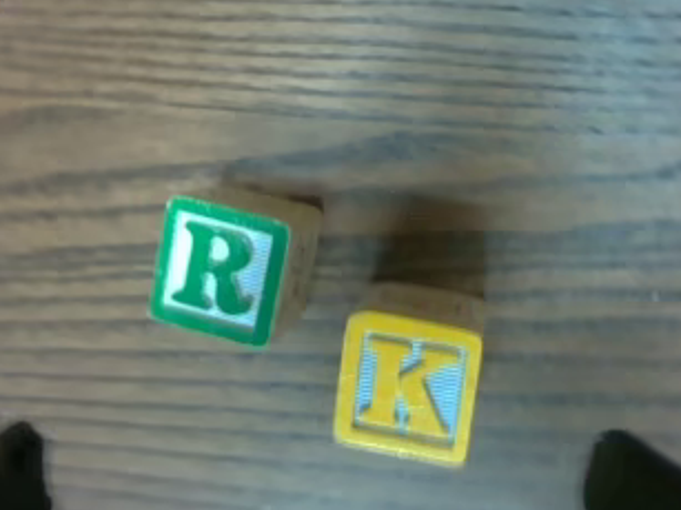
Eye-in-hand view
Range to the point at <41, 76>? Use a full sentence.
The image puts the point at <41, 76> at a depth of 19.5 cm.
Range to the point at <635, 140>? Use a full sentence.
The image puts the point at <635, 140> at a depth of 16.7 cm.
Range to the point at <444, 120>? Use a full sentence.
The image puts the point at <444, 120> at a depth of 17.5 cm.
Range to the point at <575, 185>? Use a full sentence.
The image puts the point at <575, 185> at a depth of 17.2 cm.
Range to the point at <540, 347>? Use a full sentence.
The image puts the point at <540, 347> at a depth of 18.0 cm.
